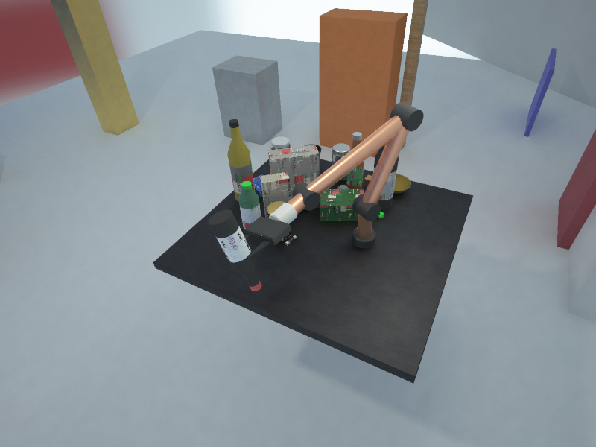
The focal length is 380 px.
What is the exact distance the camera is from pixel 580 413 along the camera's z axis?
4.976 feet

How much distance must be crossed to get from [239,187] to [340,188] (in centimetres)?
36.2

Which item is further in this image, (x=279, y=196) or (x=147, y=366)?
(x=147, y=366)

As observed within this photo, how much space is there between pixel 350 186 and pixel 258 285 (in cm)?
57.0

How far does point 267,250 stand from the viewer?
1.184m

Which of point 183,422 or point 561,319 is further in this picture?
point 561,319

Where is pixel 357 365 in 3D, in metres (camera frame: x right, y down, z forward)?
(0.269, 0.644, 1.712)

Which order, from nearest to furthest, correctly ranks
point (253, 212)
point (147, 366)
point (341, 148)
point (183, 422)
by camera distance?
point (253, 212) < point (341, 148) < point (183, 422) < point (147, 366)

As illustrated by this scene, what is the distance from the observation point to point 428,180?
2806 millimetres

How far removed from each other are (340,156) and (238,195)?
403 mm

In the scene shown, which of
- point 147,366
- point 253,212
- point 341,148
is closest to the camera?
point 253,212

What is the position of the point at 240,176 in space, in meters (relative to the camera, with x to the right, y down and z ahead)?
(-0.200, -0.161, 1.307)

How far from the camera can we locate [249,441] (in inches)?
58.54

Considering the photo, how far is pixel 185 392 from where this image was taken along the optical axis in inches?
64.91

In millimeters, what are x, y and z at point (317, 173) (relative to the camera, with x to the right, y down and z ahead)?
(65, -164, 1248)

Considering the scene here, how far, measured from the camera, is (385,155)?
3.356 feet

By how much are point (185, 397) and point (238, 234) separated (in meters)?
1.096

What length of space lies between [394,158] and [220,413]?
4.129 ft

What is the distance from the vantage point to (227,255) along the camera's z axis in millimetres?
908

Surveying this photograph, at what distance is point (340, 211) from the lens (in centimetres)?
125.0

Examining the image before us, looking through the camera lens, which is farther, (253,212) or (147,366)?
(147,366)

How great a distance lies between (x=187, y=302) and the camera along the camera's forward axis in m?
2.027

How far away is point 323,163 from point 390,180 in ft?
1.296
